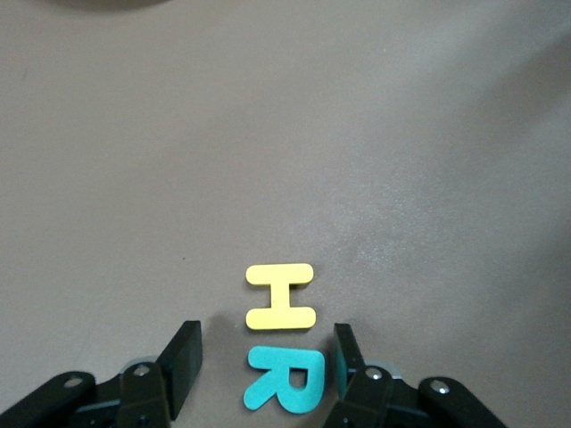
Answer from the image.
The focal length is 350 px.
Give me the depth of the spot at pixel (219, 125). [millimetres] -> 200 mm
Not the pixel distance, the real one: how far is the spot at pixel (87, 272) from the spot at pixel (10, 268) in millimetres? -> 41 mm
Estimate the camera's range to the spot at pixel (348, 249). [millimetres] -> 173 mm
Estimate the camera's range to the spot at pixel (103, 278). [millimetres] -> 171 mm
Give me the depth of the spot at pixel (10, 268). [millimetres] -> 174 mm
what is distance between the spot at pixel (219, 125) and the spot at pixel (492, 371)
[millimetres] -> 185 mm
how far is it the spot at pixel (103, 278) to the spot at pixel (142, 333)
[millimetres] -> 35 mm
